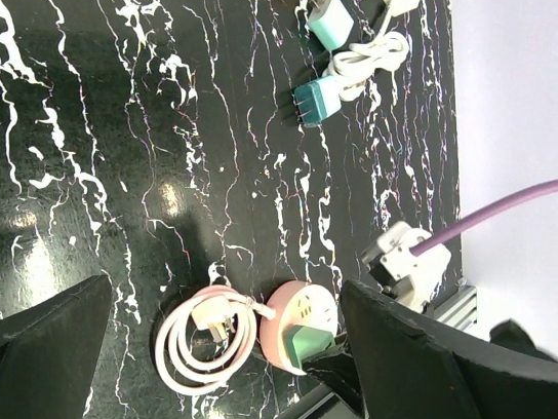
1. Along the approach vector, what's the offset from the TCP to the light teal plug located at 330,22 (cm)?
37.9cm.
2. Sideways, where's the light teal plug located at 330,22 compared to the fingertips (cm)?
10.8cm right.
